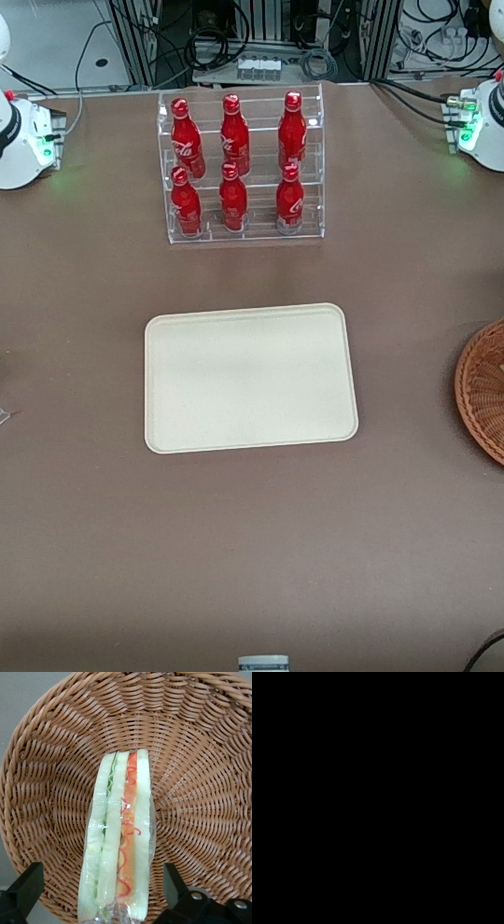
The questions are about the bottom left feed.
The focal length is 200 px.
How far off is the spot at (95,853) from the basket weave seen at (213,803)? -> 0.142 m
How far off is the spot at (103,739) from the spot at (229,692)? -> 0.123 m
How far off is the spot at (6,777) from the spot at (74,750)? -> 0.076 m
